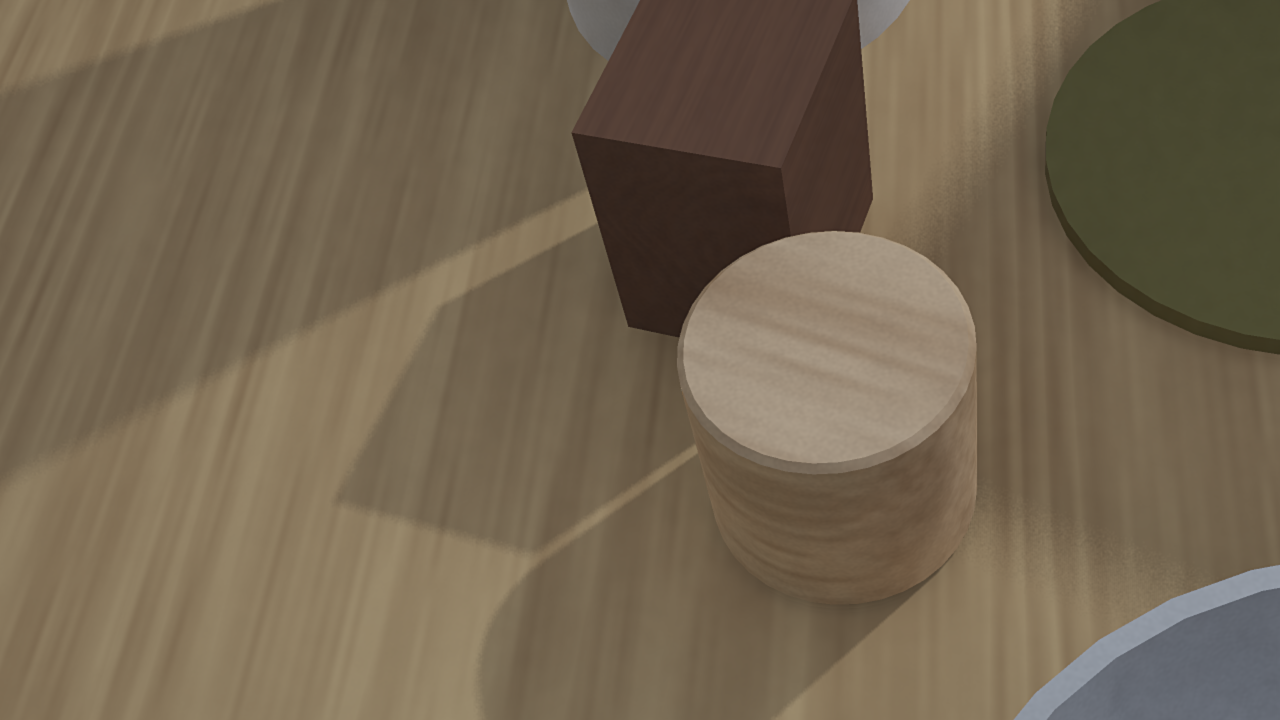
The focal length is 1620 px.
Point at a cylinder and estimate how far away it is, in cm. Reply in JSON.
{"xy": [834, 414], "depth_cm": 22.4}
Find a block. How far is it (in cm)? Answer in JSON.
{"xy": [722, 141], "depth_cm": 24.4}
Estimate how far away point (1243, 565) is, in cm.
24.5
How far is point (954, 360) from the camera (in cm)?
22.5
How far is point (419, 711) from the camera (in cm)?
25.4
